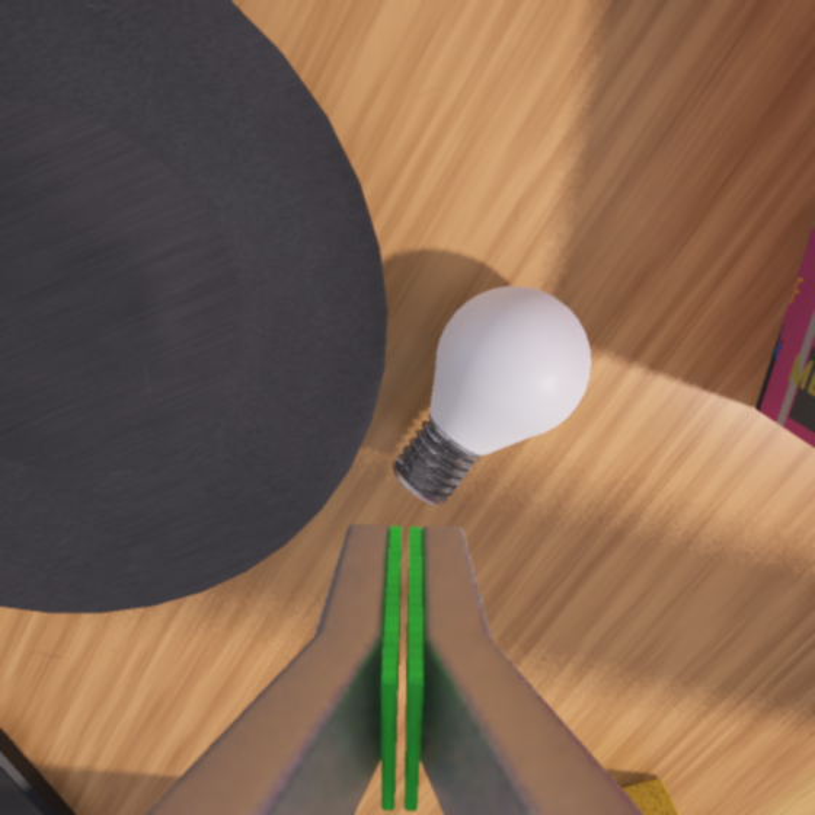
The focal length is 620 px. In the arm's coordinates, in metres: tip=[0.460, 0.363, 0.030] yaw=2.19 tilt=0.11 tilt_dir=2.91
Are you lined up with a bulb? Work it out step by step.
Bulb: pixel (495, 386)
Spot straight below the gripper: (385, 397)
Offset right in the picture ≈ 0.022 m
Offset up in the picture ≈ 0.016 m
Picture right, in the arm's axes = (cos(yaw), sin(yaw)) = (cos(2.19), sin(2.19)) = (-0.580, 0.814)
Picture up, in the arm's axes = (-sin(yaw), cos(yaw)) = (-0.814, -0.580)
Move = offset right · picture right + offset up · picture up = 0.022 · (-0.580, 0.814) + 0.016 · (-0.814, -0.580) = (-0.026, 0.009) m
Target = tip + move = (0.460, 0.363) + (-0.026, 0.009) = (0.434, 0.372) m
Length of the move = √((-0.026)² + 0.009²) = 0.028 m
Lined up (within 0.02 m)? 0.028 ≥ 0.02, so no
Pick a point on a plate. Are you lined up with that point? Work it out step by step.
Plate: pixel (171, 303)
Spot straight below the gripper: (385, 397)
Offset right in the picture ≈ -0.050 m
Offset up in the picture ≈ 0.026 m
Picture right, in the arm's axes = (cos(yaw), sin(yaw)) = (cos(2.19), sin(2.19)) = (-0.580, 0.814)
Picture up, in the arm's axes = (-sin(yaw), cos(yaw)) = (-0.814, -0.580)
Move = offset right · picture right + offset up · picture up = -0.050 · (-0.580, 0.814) + 0.026 · (-0.814, -0.580) = (0.008, -0.056) m
Target = tip + move = (0.460, 0.363) + (0.008, -0.056) = (0.468, 0.307) m
Length of the move = √(0.008² + (-0.056)²) = 0.057 m
Lined up (within 0.02 m)? 0.057 ≥ 0.02, so no
